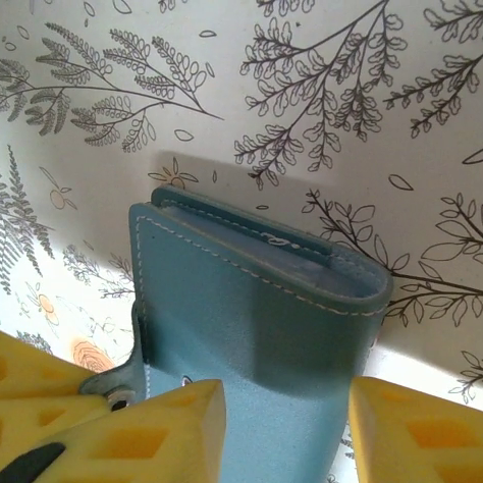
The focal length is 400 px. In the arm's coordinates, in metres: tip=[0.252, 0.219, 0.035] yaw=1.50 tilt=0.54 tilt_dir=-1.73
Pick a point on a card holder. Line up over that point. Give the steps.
Card holder: at (251, 303)
Spot straight below the gripper: (295, 384)
Gap right in the picture ≈ -0.011 m
Gap up in the picture ≈ 0.020 m
Picture right, in the arm's axes = (cos(yaw), sin(yaw)) = (cos(1.50), sin(1.50)) = (0.071, 0.997)
Picture up, in the arm's axes = (-sin(yaw), cos(yaw)) = (-0.997, 0.071)
Move = gap right × picture right + gap up × picture up = -0.011 × (0.071, 0.997) + 0.020 × (-0.997, 0.071) = (-0.021, -0.010) m
New position = tip + move = (0.252, 0.219) + (-0.021, -0.010) = (0.231, 0.209) m
Distance to move = √((-0.021)² + (-0.010)²) = 0.023 m
Lined up before moving (within 0.02 m)? 0.023 ≥ 0.02, so no
